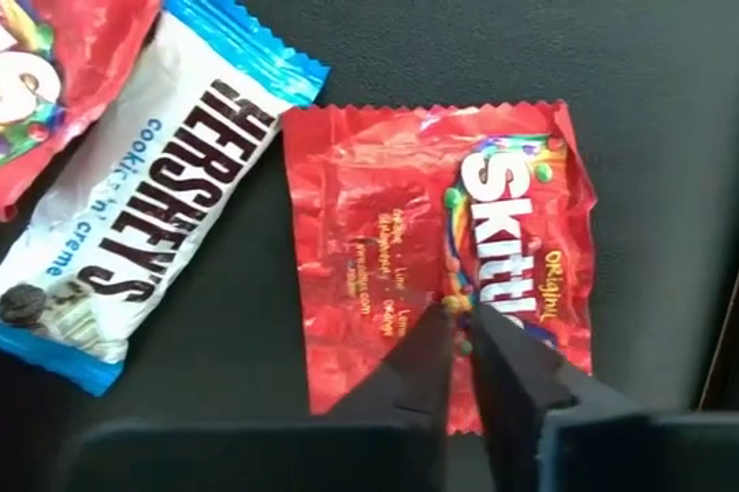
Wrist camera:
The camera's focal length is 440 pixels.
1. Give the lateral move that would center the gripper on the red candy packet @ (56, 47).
That's 7.4 centimeters left.
